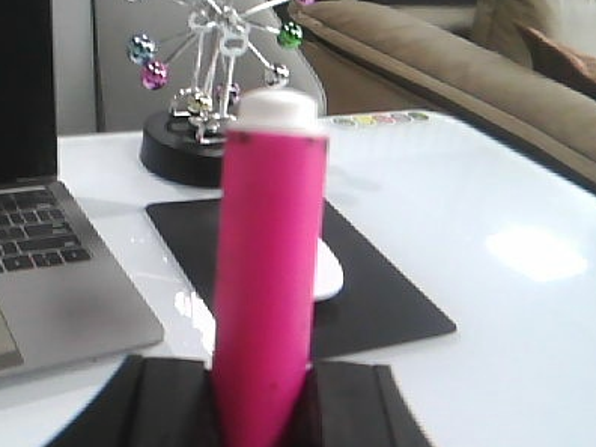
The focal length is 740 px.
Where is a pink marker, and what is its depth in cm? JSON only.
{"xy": [276, 152], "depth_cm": 9.6}
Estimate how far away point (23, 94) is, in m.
0.55
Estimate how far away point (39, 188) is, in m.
0.57
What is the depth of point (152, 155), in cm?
64.2
